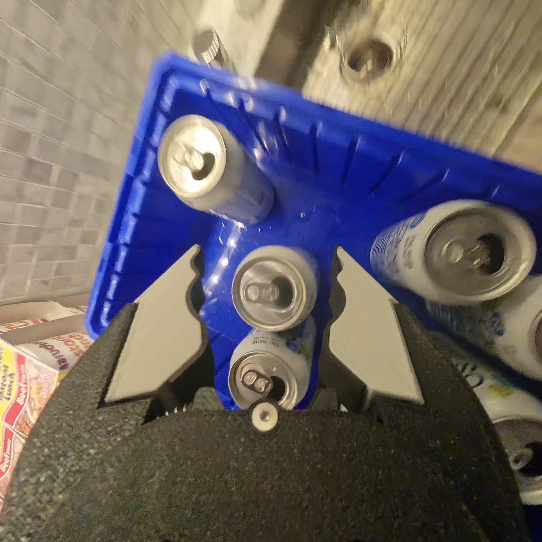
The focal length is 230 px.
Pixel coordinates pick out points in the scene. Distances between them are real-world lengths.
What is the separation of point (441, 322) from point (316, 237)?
0.15 metres

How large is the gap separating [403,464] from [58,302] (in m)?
0.50

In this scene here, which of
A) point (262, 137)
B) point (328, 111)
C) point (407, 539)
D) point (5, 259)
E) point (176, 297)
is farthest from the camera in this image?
point (5, 259)

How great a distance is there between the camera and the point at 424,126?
0.46m

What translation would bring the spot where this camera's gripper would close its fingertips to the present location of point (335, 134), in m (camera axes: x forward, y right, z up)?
(0.017, 0.048, 0.087)

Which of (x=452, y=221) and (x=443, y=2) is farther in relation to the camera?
(x=443, y=2)

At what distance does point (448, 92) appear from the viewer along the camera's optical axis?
1.458 feet

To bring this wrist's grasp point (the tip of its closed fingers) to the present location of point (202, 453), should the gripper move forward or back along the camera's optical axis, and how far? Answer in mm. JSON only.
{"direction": "back", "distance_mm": 107}

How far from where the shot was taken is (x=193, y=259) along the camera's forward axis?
4.61 inches

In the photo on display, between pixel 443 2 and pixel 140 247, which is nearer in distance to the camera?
pixel 140 247

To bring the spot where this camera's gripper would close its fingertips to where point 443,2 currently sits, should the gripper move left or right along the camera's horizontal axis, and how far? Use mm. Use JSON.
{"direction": "right", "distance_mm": 328}

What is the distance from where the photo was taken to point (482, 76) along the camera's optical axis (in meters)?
0.43

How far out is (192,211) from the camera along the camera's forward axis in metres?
0.29

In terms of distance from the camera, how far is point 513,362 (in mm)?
140

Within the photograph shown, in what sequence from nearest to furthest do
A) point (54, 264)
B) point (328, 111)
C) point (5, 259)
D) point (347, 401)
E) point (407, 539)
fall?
point (407, 539)
point (347, 401)
point (328, 111)
point (5, 259)
point (54, 264)

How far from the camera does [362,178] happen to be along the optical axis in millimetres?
221

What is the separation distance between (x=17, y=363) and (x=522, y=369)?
16.89 inches

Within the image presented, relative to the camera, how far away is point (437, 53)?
443 millimetres

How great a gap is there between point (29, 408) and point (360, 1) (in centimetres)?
84.6

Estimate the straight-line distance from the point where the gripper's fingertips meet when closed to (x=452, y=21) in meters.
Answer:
0.64

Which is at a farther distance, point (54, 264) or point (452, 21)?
point (452, 21)

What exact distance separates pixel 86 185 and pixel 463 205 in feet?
1.46

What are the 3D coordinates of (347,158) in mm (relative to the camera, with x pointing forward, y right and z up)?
(192, 65, 95)

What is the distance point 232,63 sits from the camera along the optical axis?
14.21 inches

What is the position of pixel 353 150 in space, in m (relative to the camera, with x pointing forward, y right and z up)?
(0.176, 0.064, 0.093)

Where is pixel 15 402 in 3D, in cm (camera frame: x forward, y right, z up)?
(24.4, -27.5, -14.1)

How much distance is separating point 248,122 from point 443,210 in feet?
0.58
